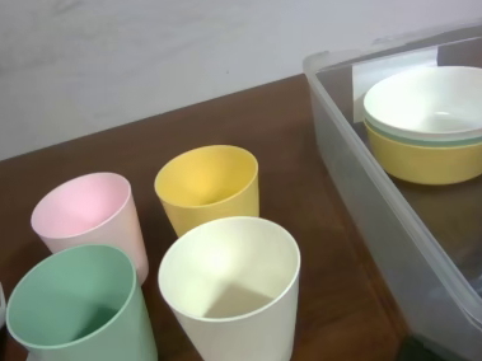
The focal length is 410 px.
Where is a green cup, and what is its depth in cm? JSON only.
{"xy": [79, 323], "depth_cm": 29.0}
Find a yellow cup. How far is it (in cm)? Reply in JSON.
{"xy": [206, 181], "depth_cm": 33.6}
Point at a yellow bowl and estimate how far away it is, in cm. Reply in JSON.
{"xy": [433, 165], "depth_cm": 32.2}
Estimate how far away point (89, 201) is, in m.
0.337
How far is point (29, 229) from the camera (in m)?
0.450
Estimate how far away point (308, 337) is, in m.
0.273
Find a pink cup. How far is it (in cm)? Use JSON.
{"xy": [85, 215], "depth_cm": 34.1}
